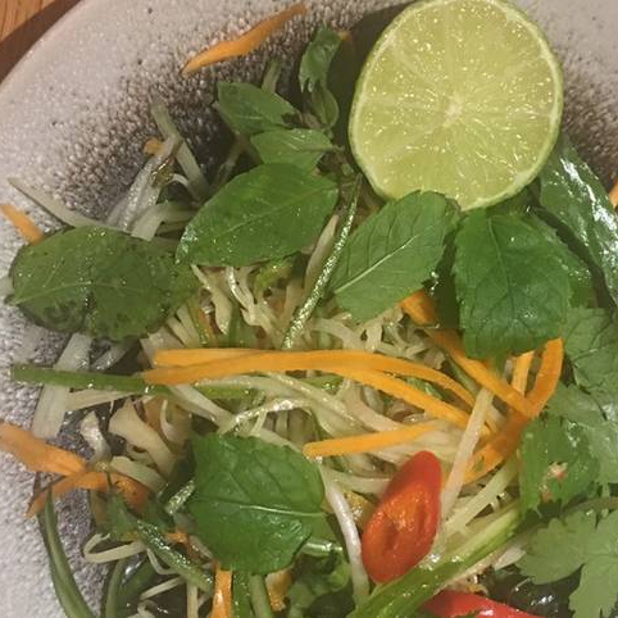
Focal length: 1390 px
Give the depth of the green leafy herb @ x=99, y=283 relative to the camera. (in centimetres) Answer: 33 cm
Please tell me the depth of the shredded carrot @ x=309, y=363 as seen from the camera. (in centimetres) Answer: 33 cm
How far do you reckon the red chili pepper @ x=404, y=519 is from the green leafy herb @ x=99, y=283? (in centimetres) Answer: 9 cm
